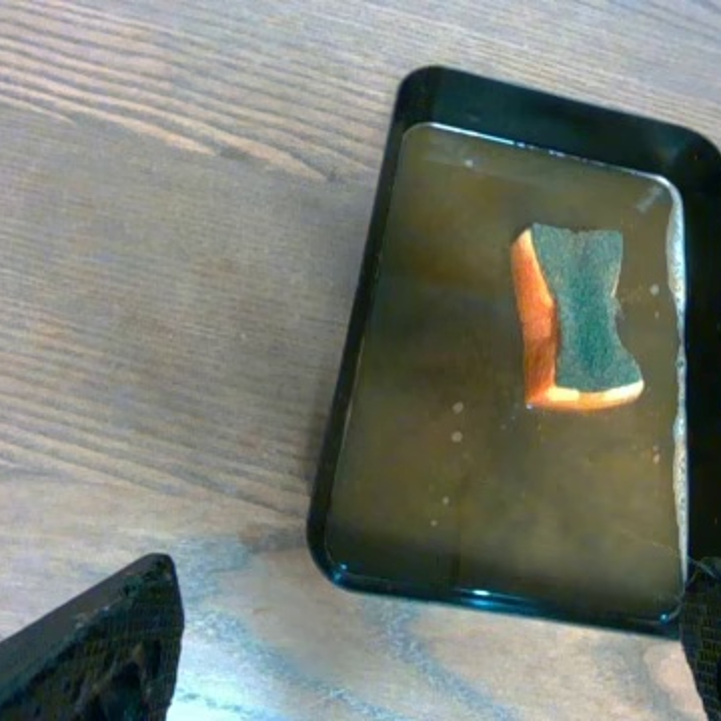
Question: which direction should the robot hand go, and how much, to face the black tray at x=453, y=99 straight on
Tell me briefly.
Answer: Jog 1.1 centimetres right and 4.5 centimetres up.

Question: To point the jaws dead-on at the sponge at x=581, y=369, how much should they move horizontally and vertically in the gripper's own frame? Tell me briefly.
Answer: You'd move 7.0 centimetres right and 6.7 centimetres down.

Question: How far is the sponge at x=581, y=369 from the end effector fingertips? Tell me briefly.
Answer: Around 22.6 centimetres to the sponge at x=581, y=369.

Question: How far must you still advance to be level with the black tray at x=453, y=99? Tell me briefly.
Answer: Estimated 31.5 centimetres.

